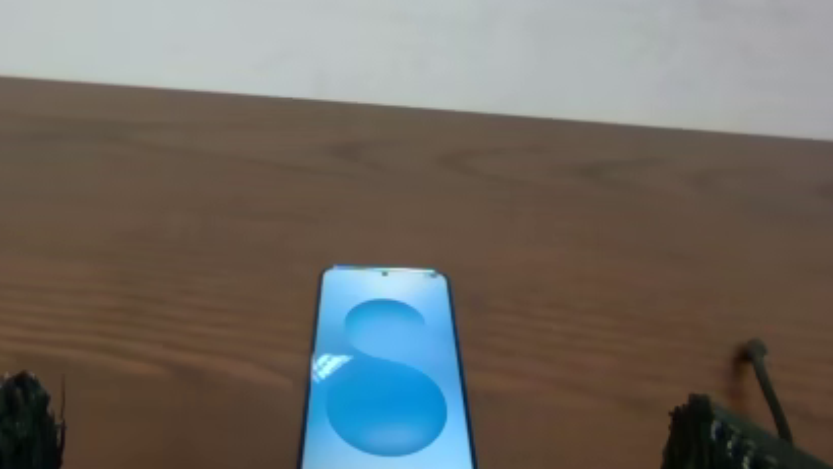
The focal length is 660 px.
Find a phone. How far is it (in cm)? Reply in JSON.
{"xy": [387, 445], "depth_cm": 28.3}
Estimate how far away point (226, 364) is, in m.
0.327
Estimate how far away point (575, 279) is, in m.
0.405
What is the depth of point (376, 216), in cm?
44.7
